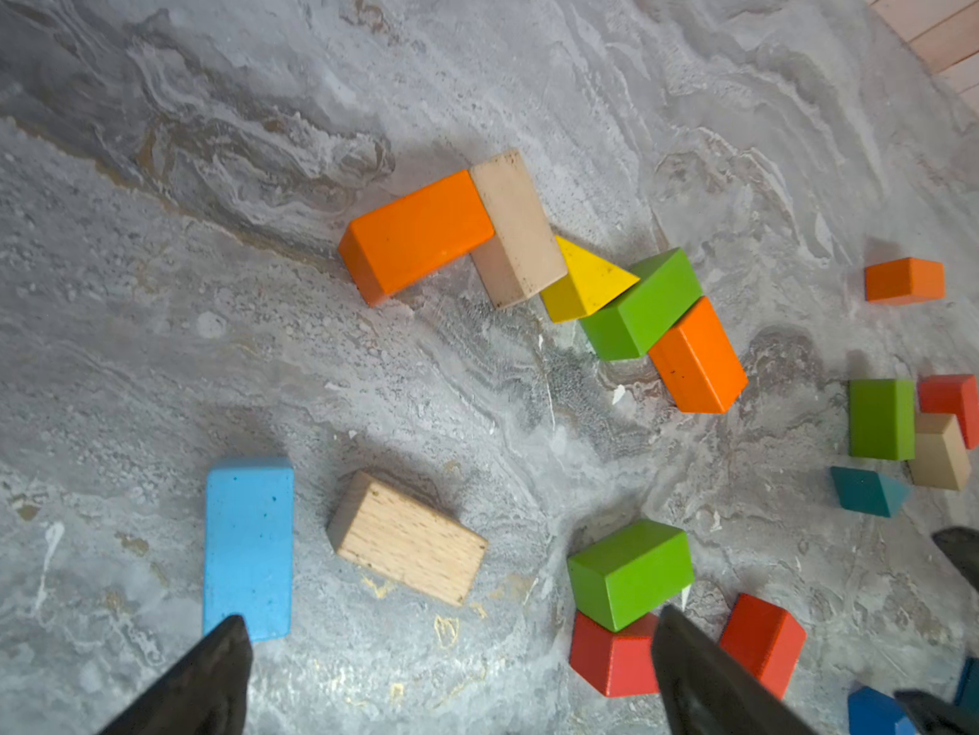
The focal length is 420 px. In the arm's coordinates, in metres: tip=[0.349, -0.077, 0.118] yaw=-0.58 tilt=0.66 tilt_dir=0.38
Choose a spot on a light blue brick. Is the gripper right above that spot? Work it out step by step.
Light blue brick: pixel (249, 544)
Going straight down, the gripper lands at: (371, 539)
Error right in the picture ~ -0.043 m
Error up in the picture ~ 0.003 m
Picture right, in the arm's axes = (cos(yaw), sin(yaw)) = (cos(-0.58), sin(-0.58)) = (0.836, -0.548)
Picture up, in the arm's axes = (-sin(yaw), cos(yaw)) = (0.548, 0.836)
Move = error right * picture right + error up * picture up = -0.043 * (0.836, -0.548) + 0.003 * (0.548, 0.836) = (-0.034, 0.026) m
Goal = tip + move = (0.349, -0.077) + (-0.034, 0.026) = (0.315, -0.051) m
Length of the move = sqrt((-0.034)**2 + 0.026**2) = 0.043 m
Lined up (within 0.02 m)? 0.043 >= 0.02, so no
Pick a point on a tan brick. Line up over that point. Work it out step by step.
Tan brick: pixel (407, 537)
Going straight down, the gripper lands at: (371, 539)
Error right in the picture ~ 0.015 m
Error up in the picture ~ -0.001 m
Picture right, in the arm's axes = (cos(yaw), sin(yaw)) = (cos(-0.58), sin(-0.58)) = (0.836, -0.548)
Picture up, in the arm's axes = (-sin(yaw), cos(yaw)) = (0.548, 0.836)
Move = error right * picture right + error up * picture up = 0.015 * (0.836, -0.548) + (-0.001) * (0.548, 0.836) = (0.012, -0.009) m
Goal = tip + move = (0.349, -0.077) + (0.012, -0.009) = (0.361, -0.086) m
Length of the move = sqrt(0.012**2 + (-0.009)**2) = 0.015 m
Lined up before moving (within 0.02 m)? 0.015 < 0.02, so yes
